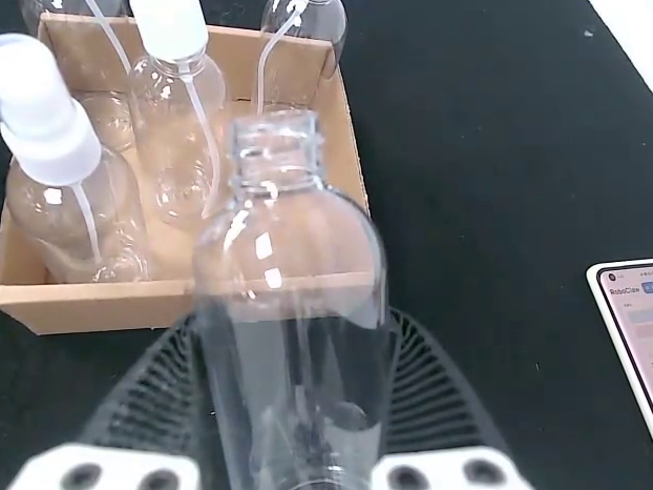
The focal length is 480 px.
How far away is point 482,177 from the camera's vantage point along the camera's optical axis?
1.070ft

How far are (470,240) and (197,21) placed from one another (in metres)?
0.21

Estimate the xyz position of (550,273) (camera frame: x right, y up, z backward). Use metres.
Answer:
(0.141, -0.018, -0.304)

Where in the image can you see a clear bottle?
[289, 266]

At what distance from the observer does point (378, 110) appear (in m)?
0.33

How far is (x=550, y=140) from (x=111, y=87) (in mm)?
302

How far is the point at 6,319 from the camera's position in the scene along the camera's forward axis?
22.3 centimetres

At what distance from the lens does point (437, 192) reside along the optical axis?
312 mm

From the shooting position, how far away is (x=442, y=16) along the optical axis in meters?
0.39

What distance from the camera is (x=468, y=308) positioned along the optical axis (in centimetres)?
28.2

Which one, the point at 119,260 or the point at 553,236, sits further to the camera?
the point at 553,236

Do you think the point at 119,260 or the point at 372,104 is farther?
the point at 372,104

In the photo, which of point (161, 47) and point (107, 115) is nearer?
point (161, 47)

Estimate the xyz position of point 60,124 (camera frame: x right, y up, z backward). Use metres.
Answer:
(-0.074, 0.034, -0.132)

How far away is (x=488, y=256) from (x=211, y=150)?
0.597 feet

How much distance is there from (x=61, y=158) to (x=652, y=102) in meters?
0.45

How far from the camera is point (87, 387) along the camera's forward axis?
0.707ft

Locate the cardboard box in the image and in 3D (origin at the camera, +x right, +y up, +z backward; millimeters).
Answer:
(180, 298), at (-62, -23, -202)

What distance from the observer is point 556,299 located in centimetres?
29.7
